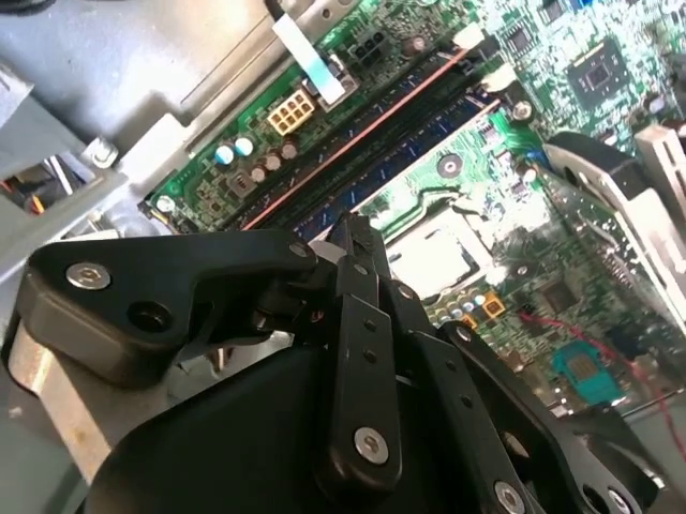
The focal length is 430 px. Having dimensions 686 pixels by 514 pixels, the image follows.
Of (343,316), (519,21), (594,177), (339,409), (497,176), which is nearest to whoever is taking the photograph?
(339,409)

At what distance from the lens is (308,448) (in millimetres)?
65

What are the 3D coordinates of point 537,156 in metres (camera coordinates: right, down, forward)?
(0.088, -0.044, 0.189)

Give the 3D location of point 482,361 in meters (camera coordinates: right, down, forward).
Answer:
(0.035, 0.026, 0.106)

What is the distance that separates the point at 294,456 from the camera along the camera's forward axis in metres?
0.062

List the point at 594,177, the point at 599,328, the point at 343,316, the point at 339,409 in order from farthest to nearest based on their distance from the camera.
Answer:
the point at 599,328
the point at 594,177
the point at 343,316
the point at 339,409

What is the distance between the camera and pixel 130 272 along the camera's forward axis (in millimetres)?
74

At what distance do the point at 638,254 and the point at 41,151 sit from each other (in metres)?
0.238

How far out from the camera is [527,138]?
0.646ft

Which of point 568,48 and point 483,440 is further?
point 568,48

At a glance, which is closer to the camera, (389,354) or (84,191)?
(389,354)

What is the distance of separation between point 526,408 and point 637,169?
3.69 inches

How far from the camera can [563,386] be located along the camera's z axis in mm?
248

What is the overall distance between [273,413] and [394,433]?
0.019 meters

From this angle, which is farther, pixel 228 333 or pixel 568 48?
pixel 568 48

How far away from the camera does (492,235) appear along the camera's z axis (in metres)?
0.220

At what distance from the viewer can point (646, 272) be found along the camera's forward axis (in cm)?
15.1

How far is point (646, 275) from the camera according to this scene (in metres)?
0.152

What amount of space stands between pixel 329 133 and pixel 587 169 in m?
0.104

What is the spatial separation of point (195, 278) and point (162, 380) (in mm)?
20

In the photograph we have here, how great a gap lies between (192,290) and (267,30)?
0.152 metres

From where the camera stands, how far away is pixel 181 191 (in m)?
0.207

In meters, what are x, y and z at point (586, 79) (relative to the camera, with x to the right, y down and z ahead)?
(0.107, -0.077, 0.184)
